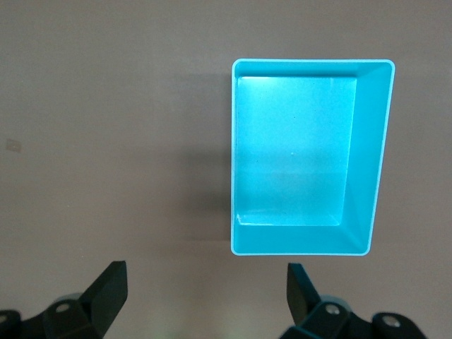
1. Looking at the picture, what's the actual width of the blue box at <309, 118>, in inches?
around 10 inches
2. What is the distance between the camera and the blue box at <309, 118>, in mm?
around 514 millimeters
